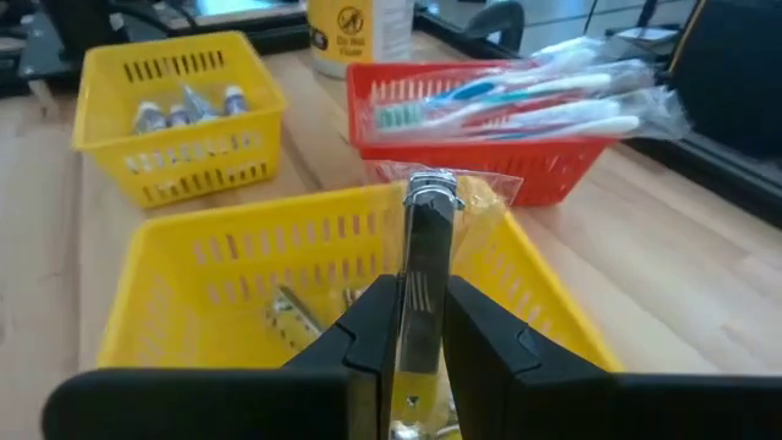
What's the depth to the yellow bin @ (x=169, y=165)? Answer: Its depth is about 23.3 centimeters.
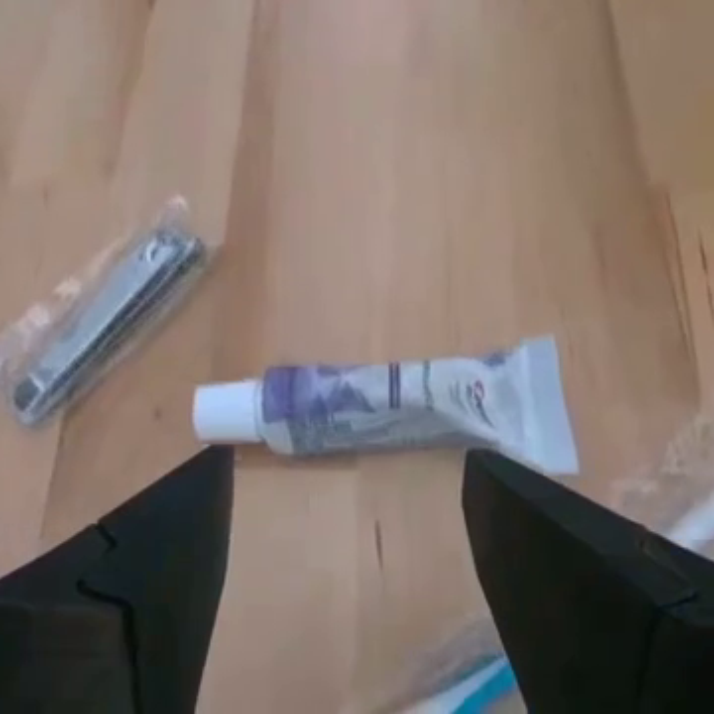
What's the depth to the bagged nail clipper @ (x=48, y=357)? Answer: Its depth is about 20.4 centimeters.
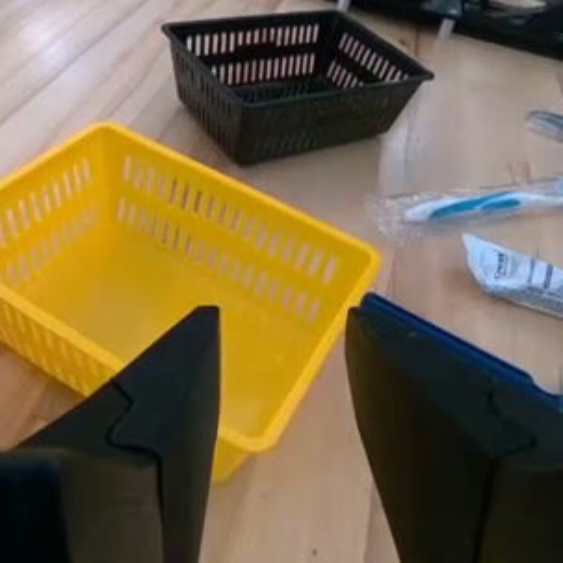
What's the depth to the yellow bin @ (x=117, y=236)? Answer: Its depth is about 31.7 centimeters.
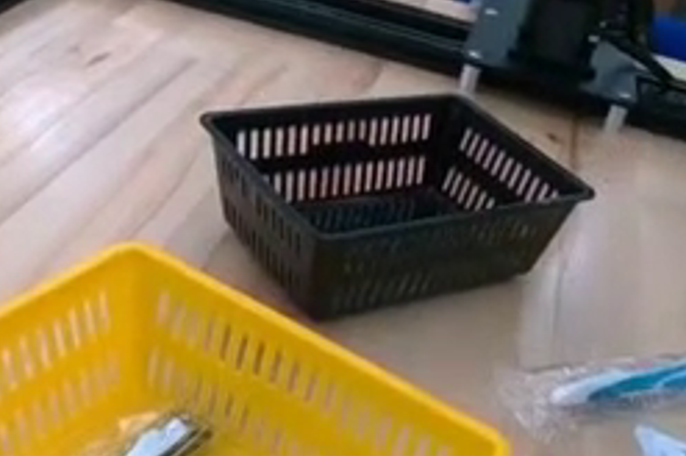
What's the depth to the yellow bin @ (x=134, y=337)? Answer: Its depth is about 32.3 centimeters.
